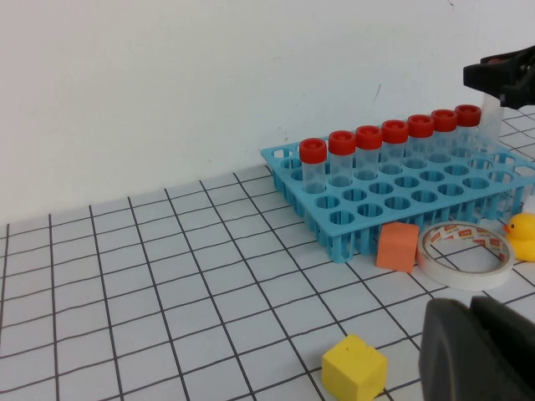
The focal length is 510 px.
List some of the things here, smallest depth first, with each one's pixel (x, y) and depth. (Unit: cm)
- yellow cube: [352, 370]; 35.8 cm
- white tape roll: [432, 267]; 48.7 cm
- orange block: [398, 241]; 48.9 cm
- blue test tube rack: [348, 220]; 50.8 cm
- red-capped tube: [313, 152]; 52.1 cm

